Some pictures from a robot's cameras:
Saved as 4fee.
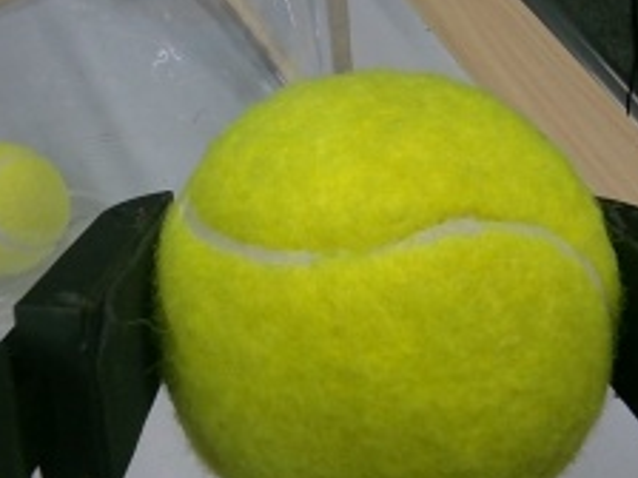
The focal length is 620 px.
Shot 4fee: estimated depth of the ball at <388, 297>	2.7 inches
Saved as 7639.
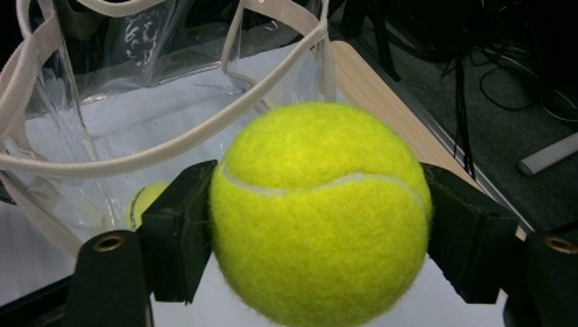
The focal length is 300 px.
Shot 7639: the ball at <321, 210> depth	2.6 inches
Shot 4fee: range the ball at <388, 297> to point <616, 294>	1.4 inches
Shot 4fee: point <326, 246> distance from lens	2.8 inches
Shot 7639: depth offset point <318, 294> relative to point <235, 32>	-11.5 inches
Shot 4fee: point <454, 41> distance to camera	17.5 inches
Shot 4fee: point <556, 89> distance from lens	17.1 inches
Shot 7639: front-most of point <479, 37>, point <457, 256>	point <457, 256>
